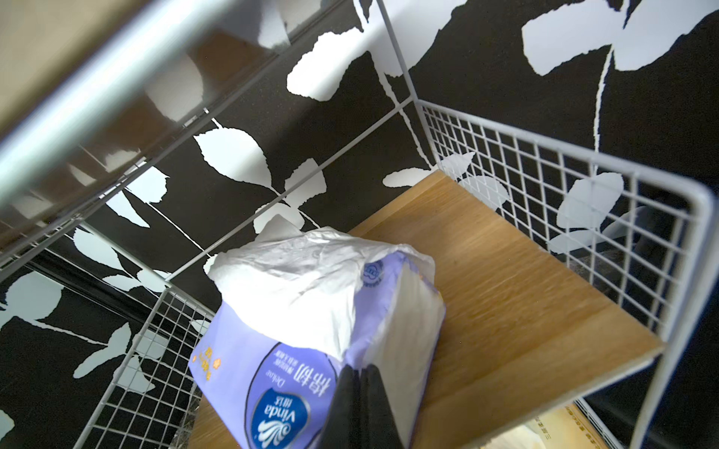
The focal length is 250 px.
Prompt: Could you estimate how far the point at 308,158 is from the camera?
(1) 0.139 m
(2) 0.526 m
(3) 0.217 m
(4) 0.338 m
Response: (4)

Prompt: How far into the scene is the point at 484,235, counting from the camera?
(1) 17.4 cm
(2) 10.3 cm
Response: (1)

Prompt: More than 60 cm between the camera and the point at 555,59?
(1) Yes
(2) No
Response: (2)

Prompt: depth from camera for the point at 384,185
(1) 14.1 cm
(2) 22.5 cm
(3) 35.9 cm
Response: (3)

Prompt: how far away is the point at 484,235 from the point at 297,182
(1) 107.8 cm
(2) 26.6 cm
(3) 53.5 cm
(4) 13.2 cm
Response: (2)

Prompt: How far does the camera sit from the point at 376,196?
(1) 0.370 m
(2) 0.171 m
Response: (1)

